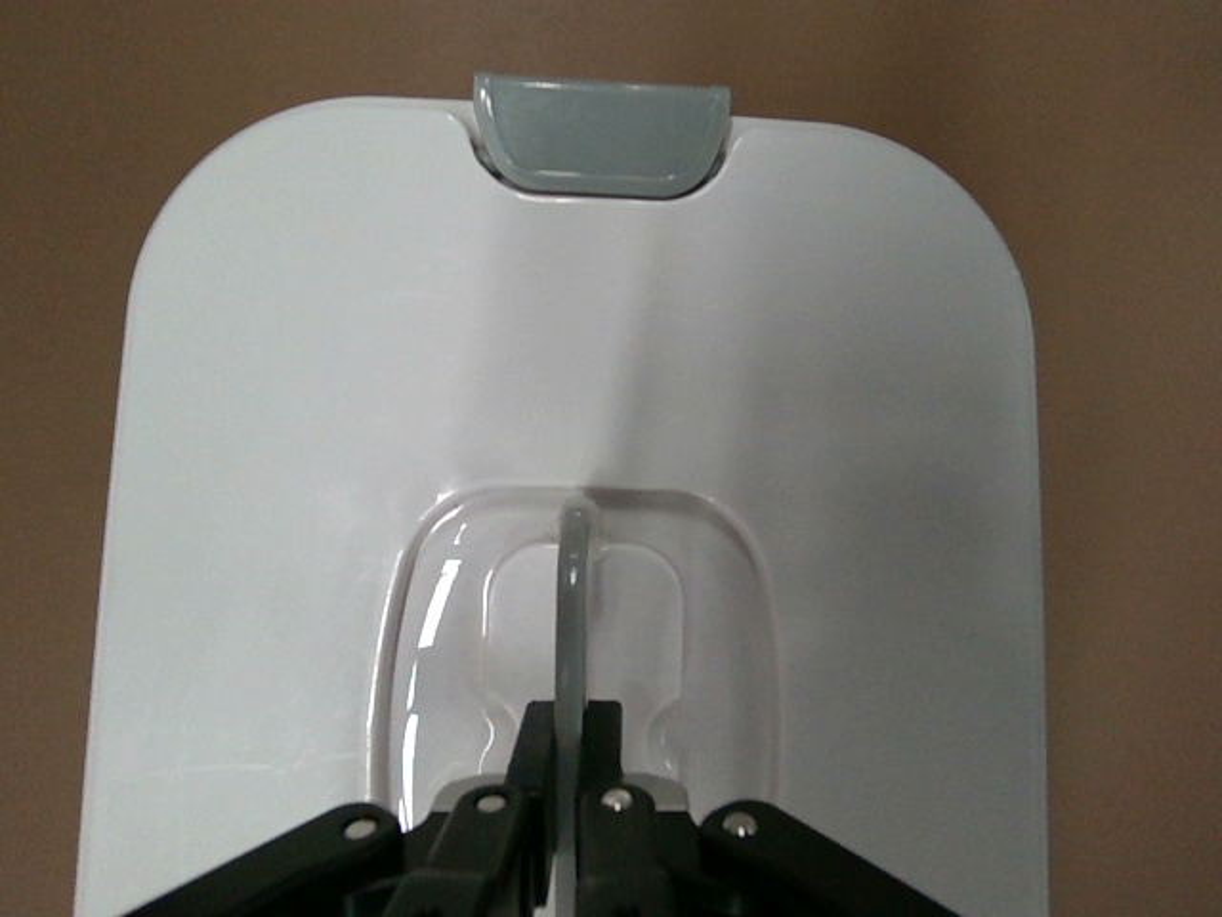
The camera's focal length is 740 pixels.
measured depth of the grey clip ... 0.195 m
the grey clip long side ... 0.064 m
